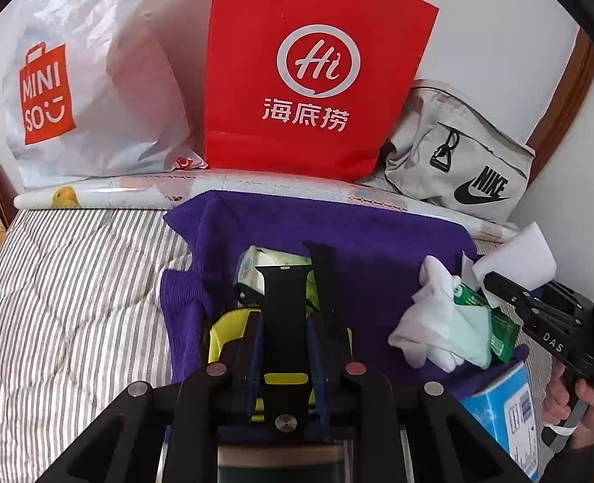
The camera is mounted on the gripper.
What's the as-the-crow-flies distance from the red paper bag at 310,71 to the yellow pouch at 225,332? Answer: 9.7 in
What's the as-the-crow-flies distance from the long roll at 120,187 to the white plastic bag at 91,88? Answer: 4.3 in
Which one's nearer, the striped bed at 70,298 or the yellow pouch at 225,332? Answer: the yellow pouch
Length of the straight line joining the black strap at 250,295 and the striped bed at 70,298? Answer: 7.0 in
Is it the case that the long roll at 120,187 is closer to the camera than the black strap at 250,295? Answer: nope
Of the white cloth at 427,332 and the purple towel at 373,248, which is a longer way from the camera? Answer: the purple towel
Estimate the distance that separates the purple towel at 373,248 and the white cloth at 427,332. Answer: 4.5 in
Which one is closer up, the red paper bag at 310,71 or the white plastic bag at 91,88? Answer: the white plastic bag
